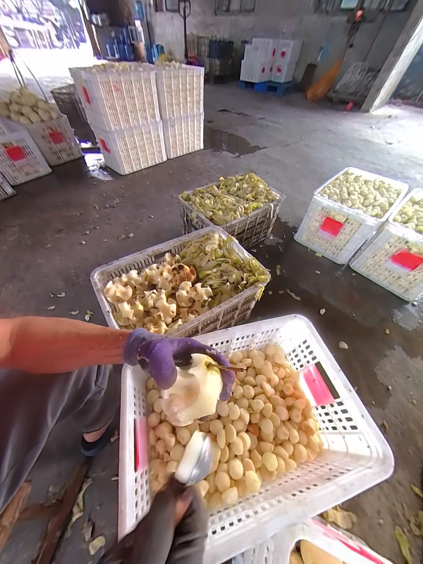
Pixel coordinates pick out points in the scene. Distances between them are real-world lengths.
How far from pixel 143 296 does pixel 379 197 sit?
1.29 meters

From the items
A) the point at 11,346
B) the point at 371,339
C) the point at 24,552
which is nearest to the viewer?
the point at 11,346

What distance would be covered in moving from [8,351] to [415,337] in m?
1.39

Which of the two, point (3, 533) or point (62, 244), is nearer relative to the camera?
point (3, 533)

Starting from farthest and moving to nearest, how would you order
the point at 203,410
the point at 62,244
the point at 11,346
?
the point at 62,244 → the point at 11,346 → the point at 203,410

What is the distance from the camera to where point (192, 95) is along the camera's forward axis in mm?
1645

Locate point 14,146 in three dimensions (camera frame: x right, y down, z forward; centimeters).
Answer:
(-154.6, -106.0, 148.2)

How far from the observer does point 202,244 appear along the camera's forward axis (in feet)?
2.56

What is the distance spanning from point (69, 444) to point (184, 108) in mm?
2385

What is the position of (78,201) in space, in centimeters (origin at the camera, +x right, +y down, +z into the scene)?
(-97.1, -58.7, 138.4)

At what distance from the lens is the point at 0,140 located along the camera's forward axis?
1541 millimetres

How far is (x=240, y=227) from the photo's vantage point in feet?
3.18

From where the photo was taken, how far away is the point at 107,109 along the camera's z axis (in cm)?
135.7

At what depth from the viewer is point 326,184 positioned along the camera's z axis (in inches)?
42.58

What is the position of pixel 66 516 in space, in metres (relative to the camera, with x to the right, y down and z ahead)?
(-0.378, 0.610, 0.493)

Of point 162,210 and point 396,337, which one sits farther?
point 162,210

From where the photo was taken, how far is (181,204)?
0.99 m

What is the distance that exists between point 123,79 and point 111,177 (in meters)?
0.64

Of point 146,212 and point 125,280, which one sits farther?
point 146,212

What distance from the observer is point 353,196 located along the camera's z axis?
3.256 ft

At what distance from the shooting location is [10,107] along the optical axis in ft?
5.19

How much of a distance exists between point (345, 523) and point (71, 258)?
1.47 meters

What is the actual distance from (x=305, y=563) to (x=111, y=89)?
2.31 metres
